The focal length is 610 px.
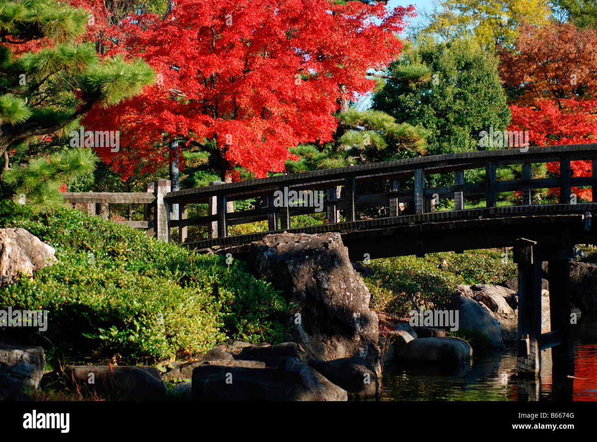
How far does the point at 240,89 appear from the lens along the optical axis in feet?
51.5

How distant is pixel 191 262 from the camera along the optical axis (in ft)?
33.3

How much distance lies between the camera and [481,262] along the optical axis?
1933 cm

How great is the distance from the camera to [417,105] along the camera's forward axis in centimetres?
2312

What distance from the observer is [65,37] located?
9.77 m

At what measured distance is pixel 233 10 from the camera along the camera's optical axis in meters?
16.1

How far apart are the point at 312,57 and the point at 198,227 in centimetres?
605

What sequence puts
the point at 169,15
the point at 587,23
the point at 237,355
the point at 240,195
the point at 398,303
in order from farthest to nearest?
1. the point at 587,23
2. the point at 169,15
3. the point at 398,303
4. the point at 240,195
5. the point at 237,355

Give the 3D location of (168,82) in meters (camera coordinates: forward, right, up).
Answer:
(15.52, -3.31, 3.55)

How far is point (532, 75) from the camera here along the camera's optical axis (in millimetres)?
26203

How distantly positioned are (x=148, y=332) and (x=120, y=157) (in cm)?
1183

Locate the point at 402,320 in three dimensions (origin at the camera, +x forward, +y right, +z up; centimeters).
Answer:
(1455, 250, -238)

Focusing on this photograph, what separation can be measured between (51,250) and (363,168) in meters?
5.52

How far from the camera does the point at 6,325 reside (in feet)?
26.6

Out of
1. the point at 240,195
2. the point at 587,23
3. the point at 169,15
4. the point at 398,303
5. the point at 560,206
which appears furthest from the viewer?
the point at 587,23

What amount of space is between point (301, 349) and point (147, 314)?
2663mm

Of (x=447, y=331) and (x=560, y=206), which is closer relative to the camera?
(x=560, y=206)

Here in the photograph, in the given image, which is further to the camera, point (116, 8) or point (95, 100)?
point (116, 8)

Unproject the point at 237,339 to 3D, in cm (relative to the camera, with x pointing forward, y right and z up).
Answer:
(936, -94, -183)

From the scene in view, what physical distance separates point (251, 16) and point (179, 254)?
7996 mm

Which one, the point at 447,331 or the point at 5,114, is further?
the point at 447,331

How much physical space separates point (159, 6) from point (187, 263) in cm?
2278

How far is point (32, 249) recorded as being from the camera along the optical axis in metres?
9.07
